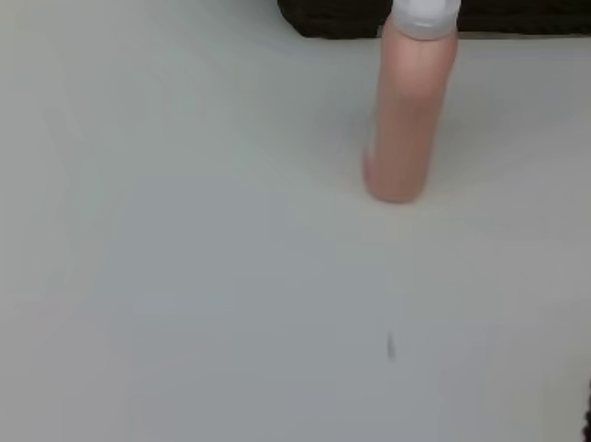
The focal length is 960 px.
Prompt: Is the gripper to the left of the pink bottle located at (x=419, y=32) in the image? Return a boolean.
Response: True

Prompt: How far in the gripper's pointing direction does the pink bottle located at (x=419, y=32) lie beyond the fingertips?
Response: 28 cm

